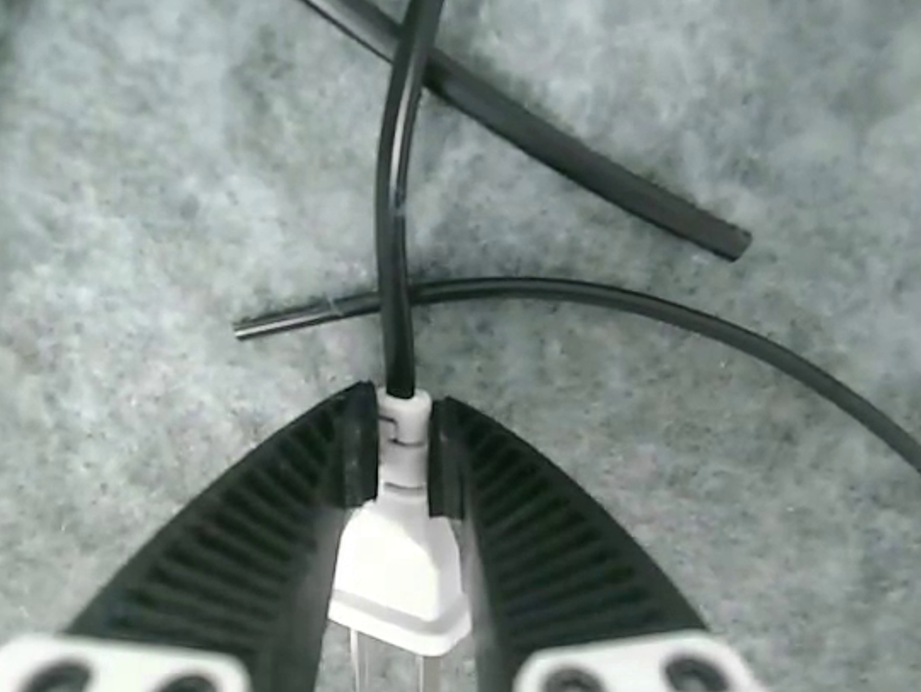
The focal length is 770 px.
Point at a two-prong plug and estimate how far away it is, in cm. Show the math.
Location: (402, 566)
Opposite edges: (400, 399), (400, 648)
Span in pixels = 648 - 399 = 249 px
Actual span ≈ 4.3 cm
Depth = focal length · actual span / span in pixels = 770 · 4.3 / 249 = 13.3 cm
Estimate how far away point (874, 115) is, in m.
0.12
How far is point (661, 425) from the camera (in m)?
0.13
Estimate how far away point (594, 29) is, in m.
0.11
